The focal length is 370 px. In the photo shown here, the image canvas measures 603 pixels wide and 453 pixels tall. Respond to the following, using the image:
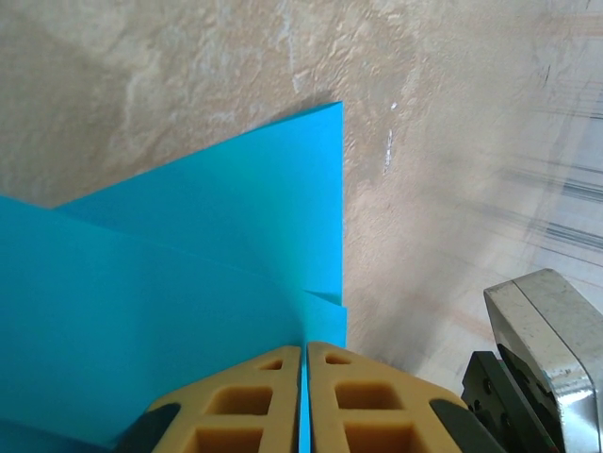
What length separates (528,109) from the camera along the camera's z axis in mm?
208

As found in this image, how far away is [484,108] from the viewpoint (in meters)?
0.150

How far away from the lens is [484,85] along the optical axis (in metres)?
0.141

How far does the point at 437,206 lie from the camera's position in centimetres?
14.5

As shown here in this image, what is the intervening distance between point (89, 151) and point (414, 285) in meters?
0.138

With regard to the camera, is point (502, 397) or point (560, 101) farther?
point (560, 101)

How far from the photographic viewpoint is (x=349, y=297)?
112mm

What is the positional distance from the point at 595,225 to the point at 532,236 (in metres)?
0.190

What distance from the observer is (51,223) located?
43 millimetres

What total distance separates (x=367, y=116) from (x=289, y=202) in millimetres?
31

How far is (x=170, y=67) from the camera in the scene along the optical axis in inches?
1.90

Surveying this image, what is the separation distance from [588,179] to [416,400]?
630mm

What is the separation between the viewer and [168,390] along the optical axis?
66 millimetres

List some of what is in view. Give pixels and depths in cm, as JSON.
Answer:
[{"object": "paper", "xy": [188, 283], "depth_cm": 6.2}]

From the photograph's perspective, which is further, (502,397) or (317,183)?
(502,397)

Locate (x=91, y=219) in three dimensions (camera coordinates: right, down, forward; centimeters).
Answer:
(-2.7, -0.1, 4.7)

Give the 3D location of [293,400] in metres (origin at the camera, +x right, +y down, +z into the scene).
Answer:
(-0.001, 0.031, 0.065)

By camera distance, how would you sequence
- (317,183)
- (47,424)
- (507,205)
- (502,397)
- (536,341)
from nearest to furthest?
(47,424) < (317,183) < (536,341) < (502,397) < (507,205)
